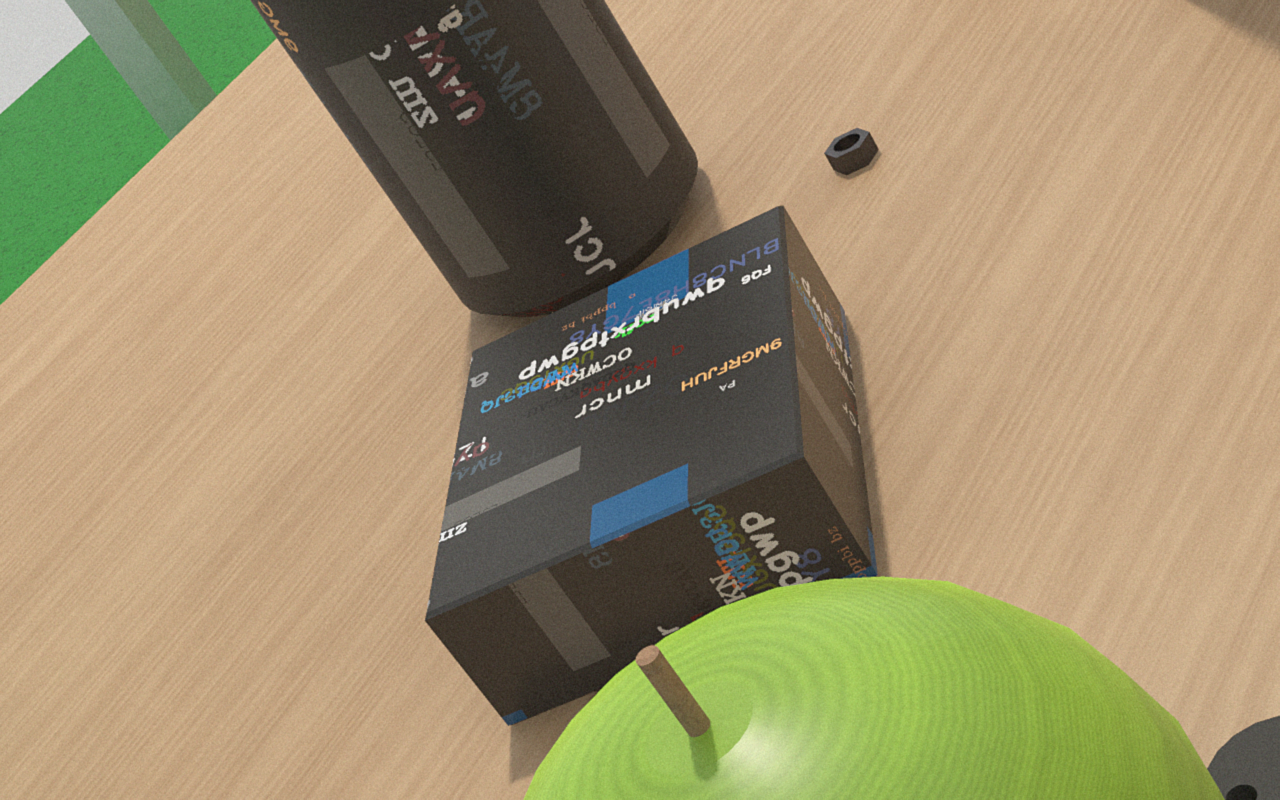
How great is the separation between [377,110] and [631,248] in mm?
64

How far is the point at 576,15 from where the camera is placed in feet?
1.394

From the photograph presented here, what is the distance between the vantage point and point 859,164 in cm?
42.8

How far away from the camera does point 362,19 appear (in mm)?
406

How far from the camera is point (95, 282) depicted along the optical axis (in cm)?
64.6

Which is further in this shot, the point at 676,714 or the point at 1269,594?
the point at 1269,594

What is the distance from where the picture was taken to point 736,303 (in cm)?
34.9

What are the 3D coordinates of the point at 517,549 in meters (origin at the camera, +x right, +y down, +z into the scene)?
(-0.020, 0.025, 0.323)

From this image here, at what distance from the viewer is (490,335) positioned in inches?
18.10

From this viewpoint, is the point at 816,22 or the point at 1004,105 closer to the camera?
the point at 1004,105

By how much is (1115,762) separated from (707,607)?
142 millimetres

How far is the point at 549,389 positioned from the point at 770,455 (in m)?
0.067

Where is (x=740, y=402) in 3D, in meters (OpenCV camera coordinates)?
(0.017, 0.000, 0.323)

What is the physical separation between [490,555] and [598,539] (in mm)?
23

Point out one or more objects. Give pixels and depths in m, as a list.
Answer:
- nut (851, 151): 0.426 m

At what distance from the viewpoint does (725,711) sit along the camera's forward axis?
18.7 cm

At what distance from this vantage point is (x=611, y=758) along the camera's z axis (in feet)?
0.629
